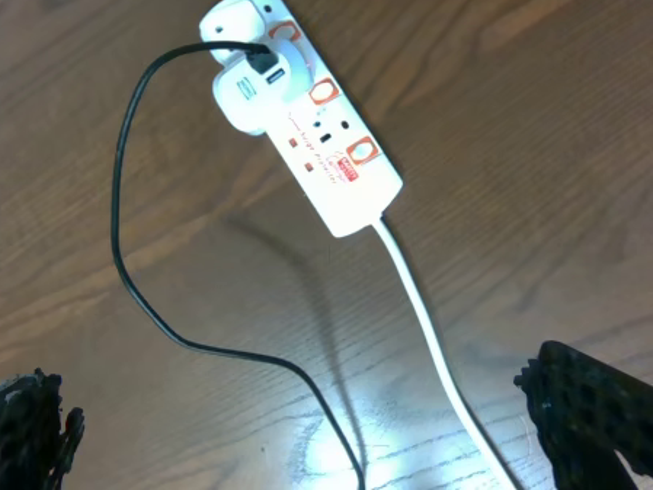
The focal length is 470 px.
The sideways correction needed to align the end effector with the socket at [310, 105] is 0.024 m right.
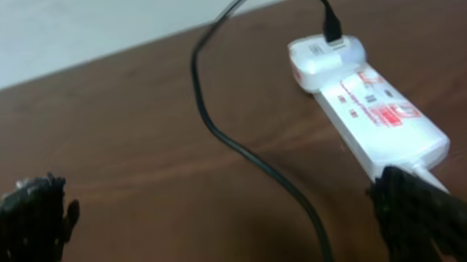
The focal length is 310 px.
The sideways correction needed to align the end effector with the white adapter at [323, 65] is 0.108 m right.
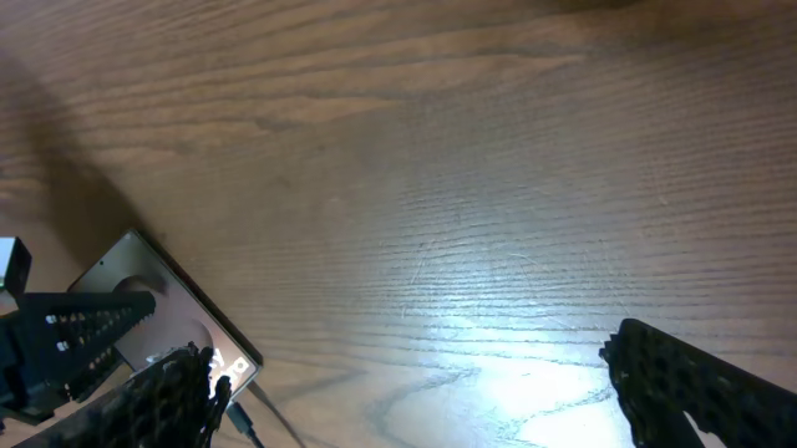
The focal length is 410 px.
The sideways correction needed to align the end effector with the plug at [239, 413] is 0.131 m left.
